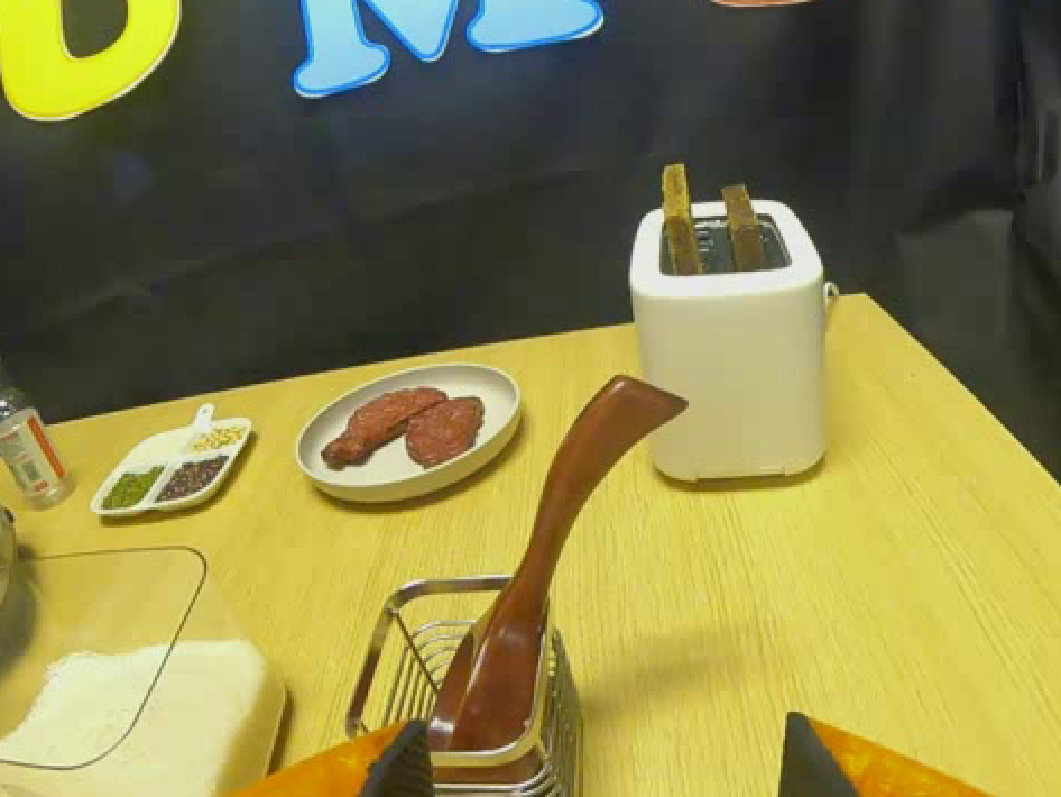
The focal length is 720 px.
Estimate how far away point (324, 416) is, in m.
0.636
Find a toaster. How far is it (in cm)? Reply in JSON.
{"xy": [734, 335], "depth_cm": 42.3}
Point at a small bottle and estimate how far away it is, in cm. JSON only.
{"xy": [16, 436], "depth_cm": 57.7}
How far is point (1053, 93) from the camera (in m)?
0.628
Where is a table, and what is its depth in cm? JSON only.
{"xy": [869, 602], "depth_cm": 37.2}
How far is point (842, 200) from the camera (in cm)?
79.0
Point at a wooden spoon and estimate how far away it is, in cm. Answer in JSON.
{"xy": [550, 555], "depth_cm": 27.4}
